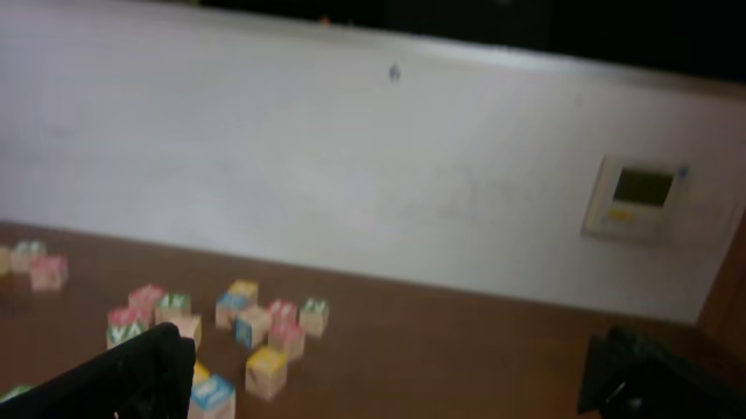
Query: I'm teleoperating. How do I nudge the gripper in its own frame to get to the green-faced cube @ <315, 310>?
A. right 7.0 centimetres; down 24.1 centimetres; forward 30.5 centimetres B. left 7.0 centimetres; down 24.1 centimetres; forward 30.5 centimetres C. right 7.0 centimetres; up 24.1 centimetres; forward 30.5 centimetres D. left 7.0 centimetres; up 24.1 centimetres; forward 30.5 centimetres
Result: B.
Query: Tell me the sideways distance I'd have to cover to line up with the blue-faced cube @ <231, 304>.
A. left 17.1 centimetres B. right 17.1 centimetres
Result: A.
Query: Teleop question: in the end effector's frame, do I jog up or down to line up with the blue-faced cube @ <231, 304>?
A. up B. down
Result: B.
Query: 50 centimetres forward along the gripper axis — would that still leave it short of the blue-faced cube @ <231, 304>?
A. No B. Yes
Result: A.
